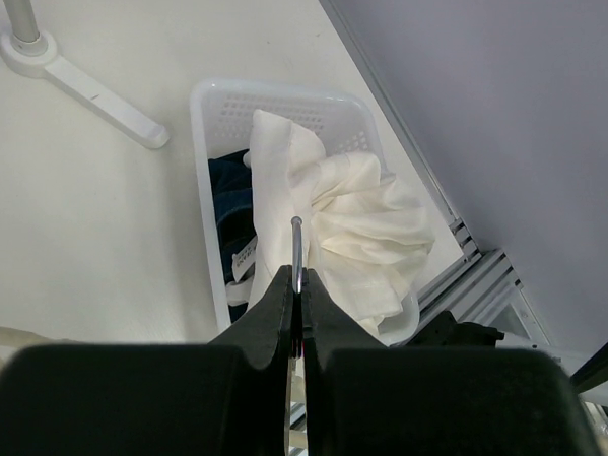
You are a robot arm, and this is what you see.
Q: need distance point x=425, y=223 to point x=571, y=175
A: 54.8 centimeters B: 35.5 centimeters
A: B
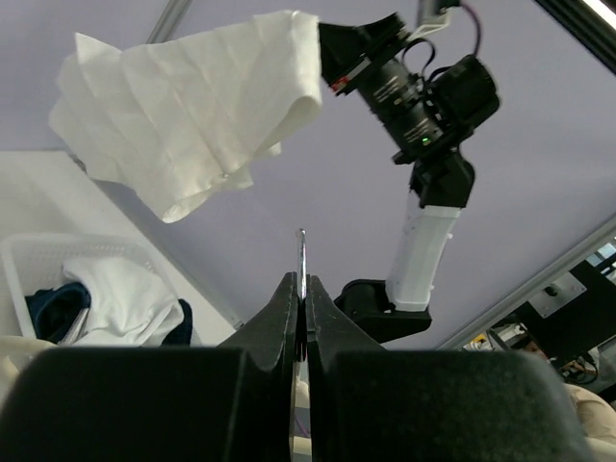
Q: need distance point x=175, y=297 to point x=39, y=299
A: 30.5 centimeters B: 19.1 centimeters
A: B
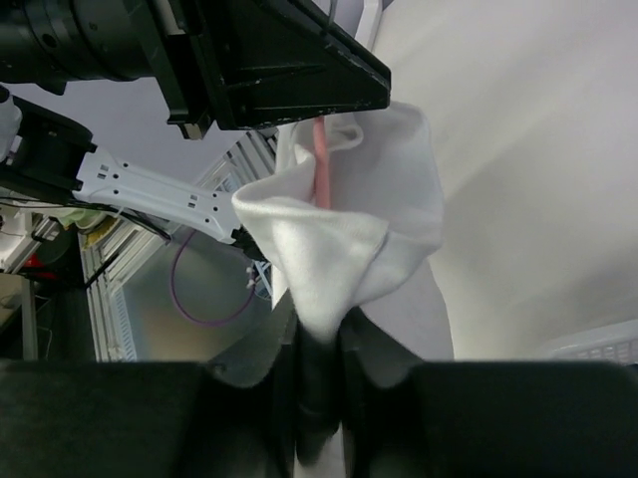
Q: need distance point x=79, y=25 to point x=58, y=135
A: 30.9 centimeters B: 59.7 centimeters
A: A
